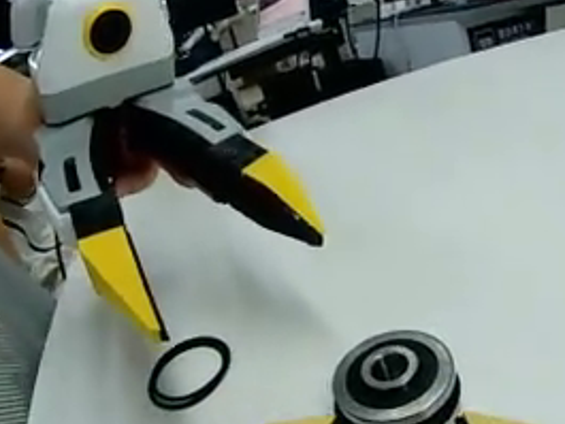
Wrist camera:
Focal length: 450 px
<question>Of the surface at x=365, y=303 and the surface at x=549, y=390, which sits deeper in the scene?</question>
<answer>surface at x=365, y=303</answer>
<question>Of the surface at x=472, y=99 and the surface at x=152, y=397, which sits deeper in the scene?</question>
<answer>surface at x=472, y=99</answer>
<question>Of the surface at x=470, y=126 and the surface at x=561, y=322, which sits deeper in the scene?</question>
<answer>surface at x=470, y=126</answer>
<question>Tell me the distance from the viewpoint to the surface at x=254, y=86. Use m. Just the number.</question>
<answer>3.545</answer>
